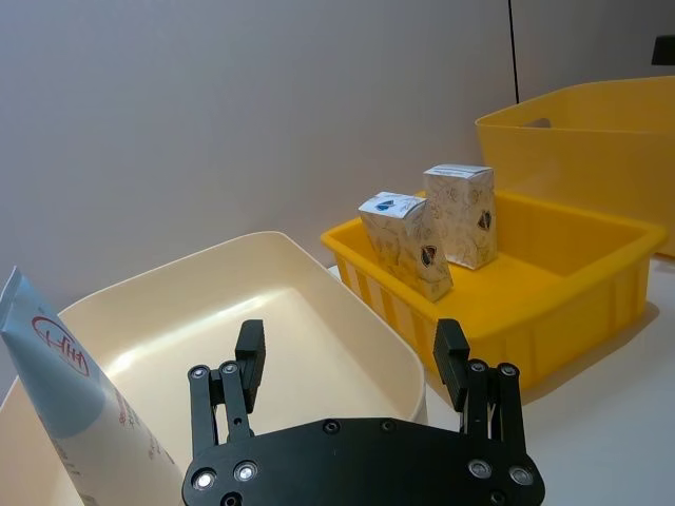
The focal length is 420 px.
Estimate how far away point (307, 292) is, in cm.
42.5
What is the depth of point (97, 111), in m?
0.387
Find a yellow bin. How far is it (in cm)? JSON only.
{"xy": [592, 147], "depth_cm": 37.9}
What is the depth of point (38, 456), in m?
0.293
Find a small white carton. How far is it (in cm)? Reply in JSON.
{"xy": [397, 220], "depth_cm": 34.9}
